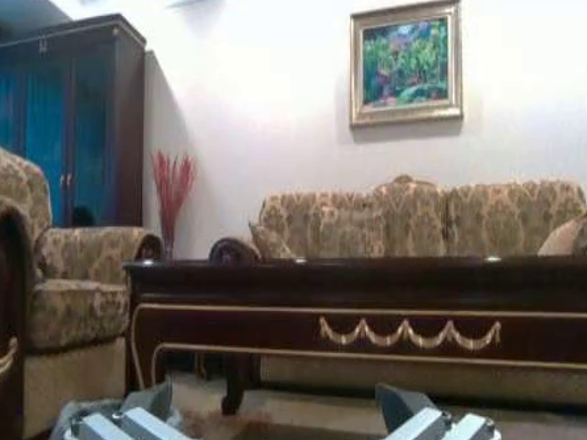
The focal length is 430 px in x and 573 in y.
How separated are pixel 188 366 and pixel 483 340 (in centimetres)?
200.8

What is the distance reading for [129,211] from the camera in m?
3.518

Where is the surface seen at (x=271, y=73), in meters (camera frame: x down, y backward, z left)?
(-0.895, -3.544, 0.187)

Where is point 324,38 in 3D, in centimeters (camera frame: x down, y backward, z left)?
(-106.7, -347.7, -23.3)

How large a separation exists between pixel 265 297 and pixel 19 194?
1557mm

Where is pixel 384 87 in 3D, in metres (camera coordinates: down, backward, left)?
(-0.740, -3.332, -0.675)

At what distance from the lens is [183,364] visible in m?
2.647

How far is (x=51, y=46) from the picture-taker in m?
3.520

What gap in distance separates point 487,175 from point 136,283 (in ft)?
8.568

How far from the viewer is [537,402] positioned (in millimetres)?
2176

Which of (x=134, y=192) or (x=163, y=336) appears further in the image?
(x=134, y=192)

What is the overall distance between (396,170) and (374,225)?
0.548 m

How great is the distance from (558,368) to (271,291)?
2.384 feet

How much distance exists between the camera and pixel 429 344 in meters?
1.132

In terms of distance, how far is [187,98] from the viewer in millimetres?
3687

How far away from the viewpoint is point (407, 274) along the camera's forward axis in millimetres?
1148

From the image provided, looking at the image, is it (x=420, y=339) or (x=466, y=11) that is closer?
(x=420, y=339)

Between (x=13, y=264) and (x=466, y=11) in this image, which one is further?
(x=466, y=11)

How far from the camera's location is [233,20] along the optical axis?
366.4 cm

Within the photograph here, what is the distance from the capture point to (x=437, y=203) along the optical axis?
2924 mm

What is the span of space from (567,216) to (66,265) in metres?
2.838
